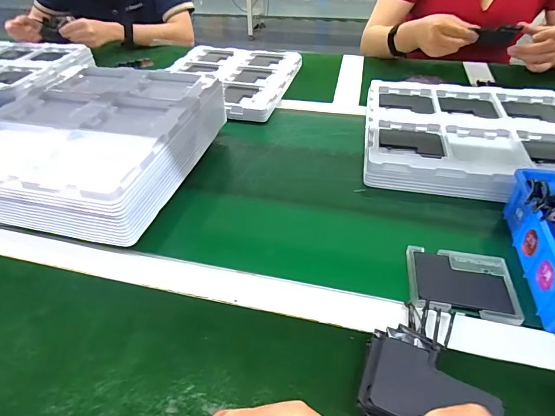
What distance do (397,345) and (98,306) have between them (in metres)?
0.294

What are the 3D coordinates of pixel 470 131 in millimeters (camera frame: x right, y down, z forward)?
(292, -116, 576)

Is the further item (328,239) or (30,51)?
(30,51)

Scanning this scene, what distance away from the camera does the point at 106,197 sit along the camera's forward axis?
0.371m

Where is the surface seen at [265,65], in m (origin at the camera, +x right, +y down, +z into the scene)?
(-0.028, -0.318, 0.825)

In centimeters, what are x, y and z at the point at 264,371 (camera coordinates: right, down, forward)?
(-1.2, 14.6, 33.0)

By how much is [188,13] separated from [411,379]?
1.045 meters

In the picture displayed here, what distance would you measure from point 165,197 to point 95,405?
243 millimetres

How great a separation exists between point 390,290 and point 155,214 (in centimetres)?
33.0

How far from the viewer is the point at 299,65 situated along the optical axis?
863mm

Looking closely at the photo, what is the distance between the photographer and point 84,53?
32.66 inches

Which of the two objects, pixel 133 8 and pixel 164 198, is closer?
pixel 164 198

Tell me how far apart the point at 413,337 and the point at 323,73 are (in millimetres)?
671

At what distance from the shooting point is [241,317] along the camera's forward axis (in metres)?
0.366

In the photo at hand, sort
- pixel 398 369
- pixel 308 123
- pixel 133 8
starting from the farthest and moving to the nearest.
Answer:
pixel 133 8, pixel 308 123, pixel 398 369

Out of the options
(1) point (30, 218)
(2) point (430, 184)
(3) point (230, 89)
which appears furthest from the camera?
(3) point (230, 89)

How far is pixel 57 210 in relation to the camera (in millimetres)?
398

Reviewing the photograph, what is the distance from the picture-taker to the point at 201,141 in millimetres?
543

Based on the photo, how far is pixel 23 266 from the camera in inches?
16.04

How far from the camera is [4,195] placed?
0.404 meters

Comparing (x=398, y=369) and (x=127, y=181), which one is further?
(x=127, y=181)

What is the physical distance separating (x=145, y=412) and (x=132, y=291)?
13.1 centimetres

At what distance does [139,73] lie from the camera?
1.921 feet
